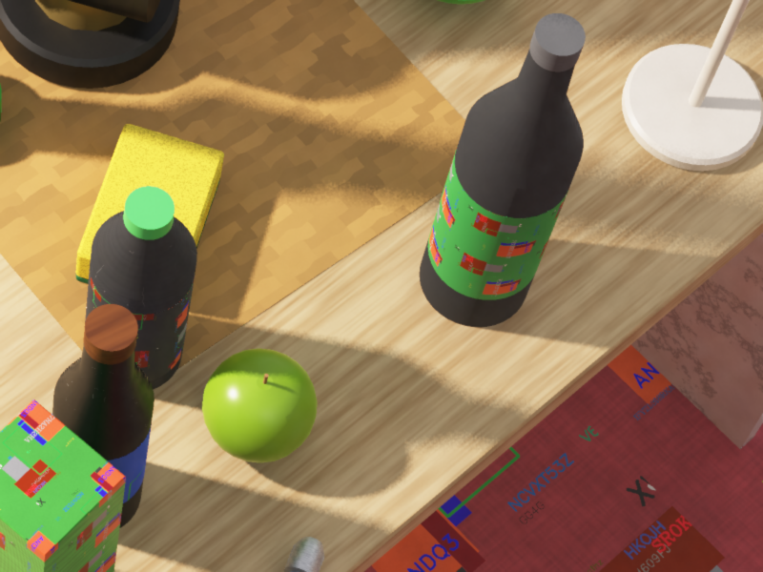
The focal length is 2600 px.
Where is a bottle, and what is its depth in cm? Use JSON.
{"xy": [110, 398], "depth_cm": 151.3}
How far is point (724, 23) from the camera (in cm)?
177.3
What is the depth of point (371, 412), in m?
1.726
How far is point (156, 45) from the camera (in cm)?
180.5
